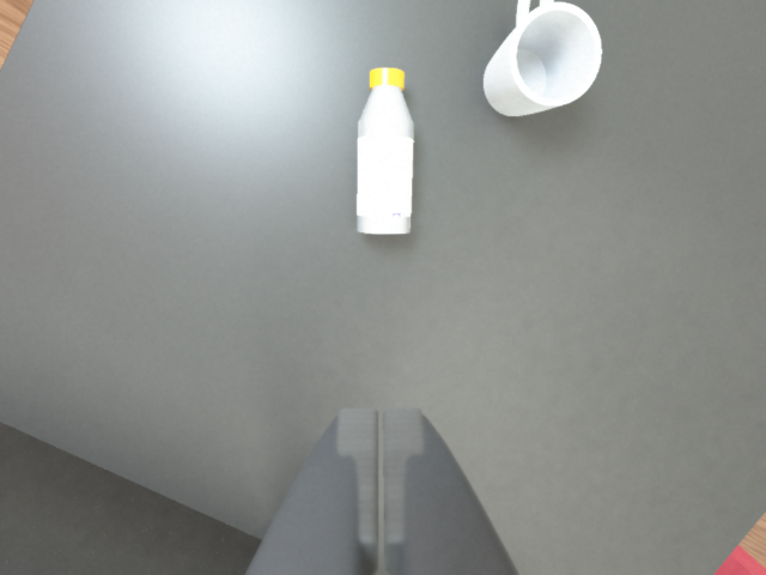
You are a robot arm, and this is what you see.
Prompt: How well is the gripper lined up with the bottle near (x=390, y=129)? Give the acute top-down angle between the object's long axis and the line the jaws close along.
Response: 88°

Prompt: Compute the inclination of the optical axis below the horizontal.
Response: 77°

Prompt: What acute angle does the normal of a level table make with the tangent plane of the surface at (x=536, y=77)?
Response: 90°

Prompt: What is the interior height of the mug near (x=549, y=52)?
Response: 74 mm

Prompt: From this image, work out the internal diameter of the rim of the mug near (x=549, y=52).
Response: 64 mm

